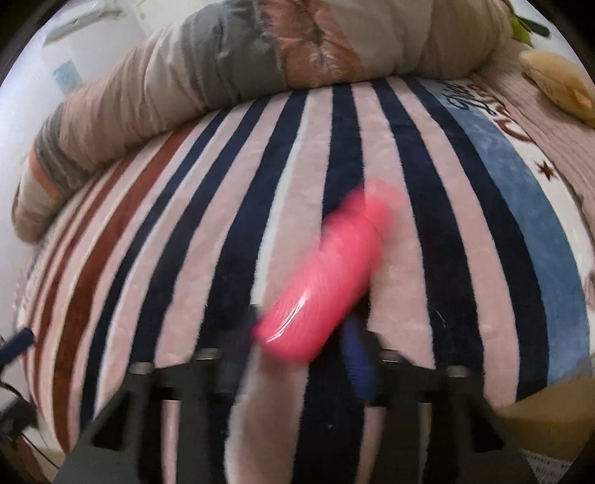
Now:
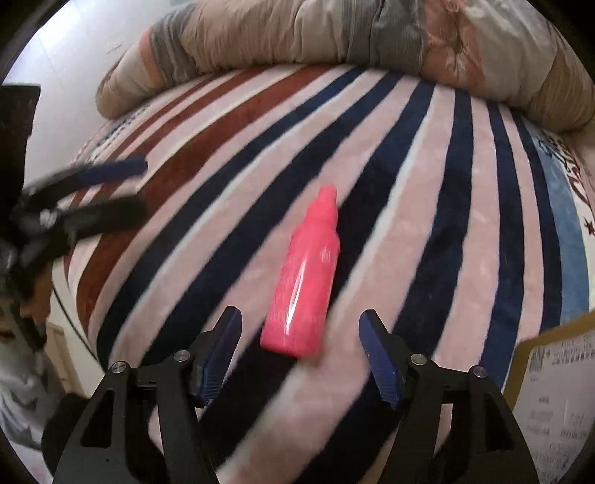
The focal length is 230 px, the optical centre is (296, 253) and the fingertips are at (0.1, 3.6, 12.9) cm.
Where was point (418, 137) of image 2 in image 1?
[284, 180]
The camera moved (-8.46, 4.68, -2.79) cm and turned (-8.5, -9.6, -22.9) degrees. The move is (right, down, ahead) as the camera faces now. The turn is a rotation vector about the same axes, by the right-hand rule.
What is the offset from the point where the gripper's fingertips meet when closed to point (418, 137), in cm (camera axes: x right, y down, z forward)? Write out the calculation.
Same point in image 1: (284, 180)
Lens distortion: too large to triangulate
Depth by eye ≈ 20.5 cm
Right of the camera ≈ 13.5 cm
Down from the camera ≈ -12.9 cm
Offset = (right, down, depth) − fingertips = (13.5, -12.9, 20.5) − (0.1, 3.6, 12.9) = (13.4, -16.5, 7.6) cm
Between the fingers? no
